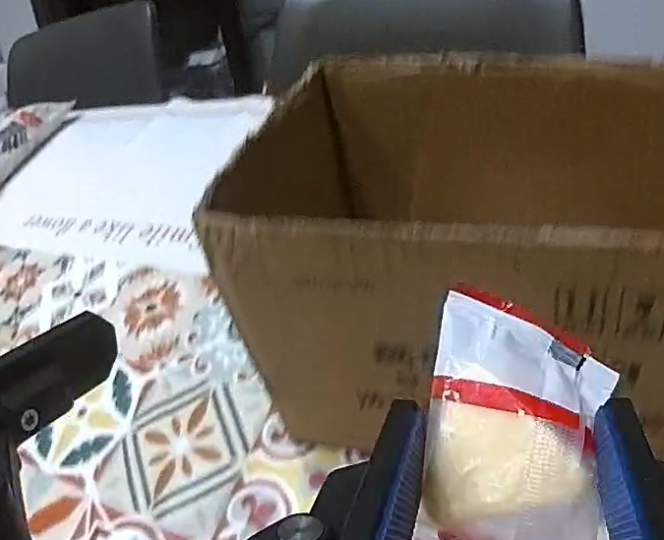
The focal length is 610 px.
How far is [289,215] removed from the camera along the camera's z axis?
0.999 feet

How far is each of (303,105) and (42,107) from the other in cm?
64.3

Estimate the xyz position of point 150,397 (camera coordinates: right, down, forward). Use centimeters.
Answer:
(-12.2, 8.1, 37.9)

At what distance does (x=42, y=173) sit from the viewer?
709 millimetres

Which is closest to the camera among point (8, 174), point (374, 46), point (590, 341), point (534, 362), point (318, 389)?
point (534, 362)

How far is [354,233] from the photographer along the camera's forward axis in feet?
0.656

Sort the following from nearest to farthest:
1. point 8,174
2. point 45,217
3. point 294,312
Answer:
1. point 294,312
2. point 45,217
3. point 8,174

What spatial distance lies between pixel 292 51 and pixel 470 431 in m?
0.665

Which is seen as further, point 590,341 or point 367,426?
point 367,426

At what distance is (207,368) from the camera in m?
0.388

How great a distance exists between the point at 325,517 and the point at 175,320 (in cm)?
36.0

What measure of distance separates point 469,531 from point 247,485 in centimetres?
22.5

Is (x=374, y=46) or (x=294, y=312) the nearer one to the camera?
(x=294, y=312)

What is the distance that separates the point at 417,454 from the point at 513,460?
0.064 feet

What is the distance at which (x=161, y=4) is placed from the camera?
228.6 cm

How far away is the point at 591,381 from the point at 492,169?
22.4 centimetres

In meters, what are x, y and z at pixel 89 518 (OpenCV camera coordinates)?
(-0.152, 0.141, 0.318)

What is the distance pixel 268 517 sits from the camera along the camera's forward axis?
0.294 metres

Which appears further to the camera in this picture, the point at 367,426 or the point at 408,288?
the point at 367,426

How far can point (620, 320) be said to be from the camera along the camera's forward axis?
0.608ft

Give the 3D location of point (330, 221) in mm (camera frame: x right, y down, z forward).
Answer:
(-1, -28, 352)

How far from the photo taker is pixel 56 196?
0.646m

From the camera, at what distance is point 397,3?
2.104 ft
